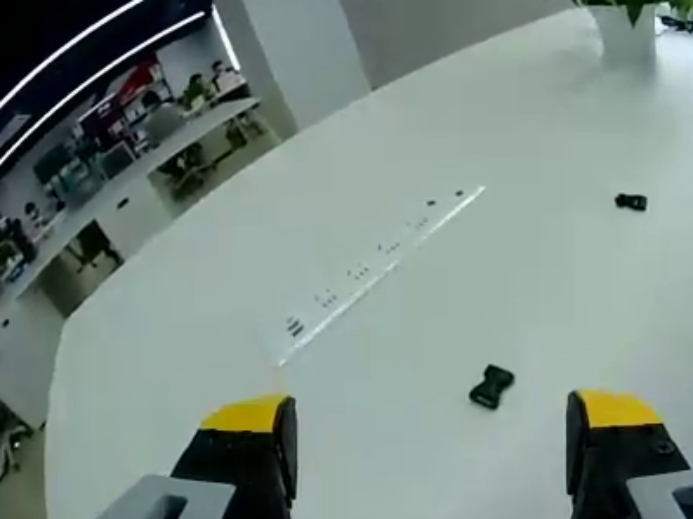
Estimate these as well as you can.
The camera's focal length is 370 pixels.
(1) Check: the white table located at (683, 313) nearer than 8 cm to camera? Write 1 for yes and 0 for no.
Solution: 0
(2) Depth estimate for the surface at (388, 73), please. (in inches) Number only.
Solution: 125.8
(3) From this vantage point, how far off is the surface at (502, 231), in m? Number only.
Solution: 0.326
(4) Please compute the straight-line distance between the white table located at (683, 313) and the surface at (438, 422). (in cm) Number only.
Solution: 19.2
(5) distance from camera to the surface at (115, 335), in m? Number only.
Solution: 0.514
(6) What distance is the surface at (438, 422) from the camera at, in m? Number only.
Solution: 0.221
